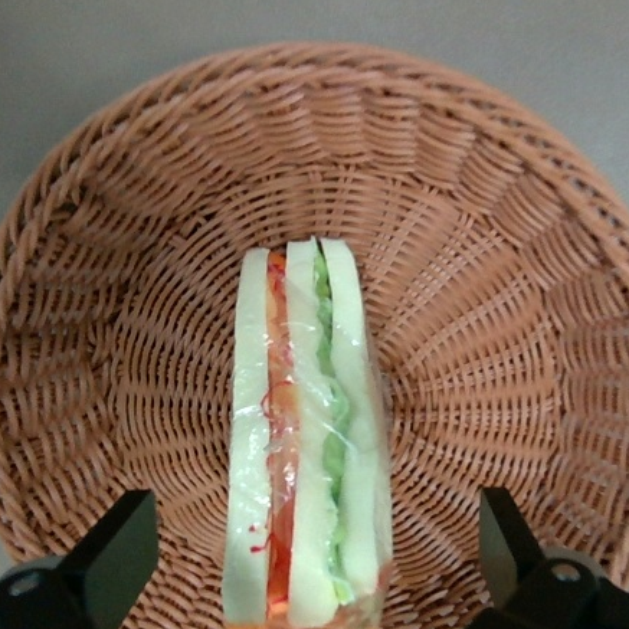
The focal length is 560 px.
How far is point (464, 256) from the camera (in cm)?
25.1
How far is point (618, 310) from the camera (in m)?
0.220
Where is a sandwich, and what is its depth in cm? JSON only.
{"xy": [308, 549], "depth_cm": 15.7}
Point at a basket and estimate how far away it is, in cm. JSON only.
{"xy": [523, 320], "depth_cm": 25.6}
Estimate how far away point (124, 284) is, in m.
0.262
